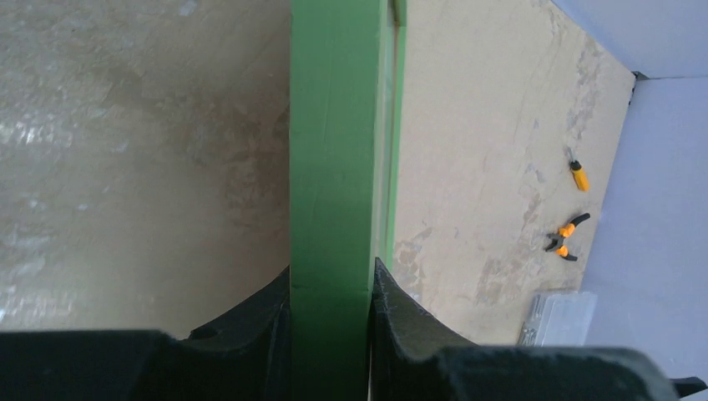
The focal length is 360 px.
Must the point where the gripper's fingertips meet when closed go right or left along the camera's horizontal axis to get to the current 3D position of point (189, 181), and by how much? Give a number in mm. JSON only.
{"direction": "left", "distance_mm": 133}

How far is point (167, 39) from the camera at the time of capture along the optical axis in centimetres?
26.9

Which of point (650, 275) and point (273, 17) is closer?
point (273, 17)

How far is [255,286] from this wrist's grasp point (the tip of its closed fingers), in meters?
0.226

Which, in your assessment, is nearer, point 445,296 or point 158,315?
point 158,315

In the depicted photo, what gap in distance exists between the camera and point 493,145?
52.1 cm

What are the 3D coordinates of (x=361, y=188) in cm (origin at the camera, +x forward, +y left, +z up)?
(8.8, -0.1, 0.4)

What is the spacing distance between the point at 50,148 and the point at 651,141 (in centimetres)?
102.1

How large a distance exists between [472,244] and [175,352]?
53.8 centimetres

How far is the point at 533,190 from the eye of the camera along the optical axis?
60.7cm

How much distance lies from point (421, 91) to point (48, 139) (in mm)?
348

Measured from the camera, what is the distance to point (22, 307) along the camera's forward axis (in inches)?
9.84

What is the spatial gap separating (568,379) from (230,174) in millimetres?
315

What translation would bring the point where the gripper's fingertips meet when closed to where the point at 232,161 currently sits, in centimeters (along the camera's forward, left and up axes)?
(16.5, 10.3, 6.1)

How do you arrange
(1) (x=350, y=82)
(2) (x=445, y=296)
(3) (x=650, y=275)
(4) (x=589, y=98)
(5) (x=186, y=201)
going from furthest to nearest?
(3) (x=650, y=275) > (4) (x=589, y=98) > (2) (x=445, y=296) > (5) (x=186, y=201) > (1) (x=350, y=82)

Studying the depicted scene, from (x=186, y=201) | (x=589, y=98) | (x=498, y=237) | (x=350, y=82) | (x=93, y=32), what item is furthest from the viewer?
(x=589, y=98)

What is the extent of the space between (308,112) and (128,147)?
0.807ft

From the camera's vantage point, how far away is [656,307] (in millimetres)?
749

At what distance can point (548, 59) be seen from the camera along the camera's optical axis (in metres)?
0.556

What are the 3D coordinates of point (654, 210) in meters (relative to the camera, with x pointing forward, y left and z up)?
(0.767, -0.639, -0.014)

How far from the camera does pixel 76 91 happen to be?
24.5 centimetres

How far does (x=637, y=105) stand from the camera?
814 millimetres

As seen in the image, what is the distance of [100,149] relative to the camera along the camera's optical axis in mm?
259

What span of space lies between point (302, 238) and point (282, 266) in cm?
28.1

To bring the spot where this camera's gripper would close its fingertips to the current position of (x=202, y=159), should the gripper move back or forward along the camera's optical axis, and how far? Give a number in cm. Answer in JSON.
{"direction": "forward", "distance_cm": 15.1}

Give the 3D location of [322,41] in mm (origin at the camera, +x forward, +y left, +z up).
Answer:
(81, 8, 37)

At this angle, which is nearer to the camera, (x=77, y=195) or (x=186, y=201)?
(x=77, y=195)
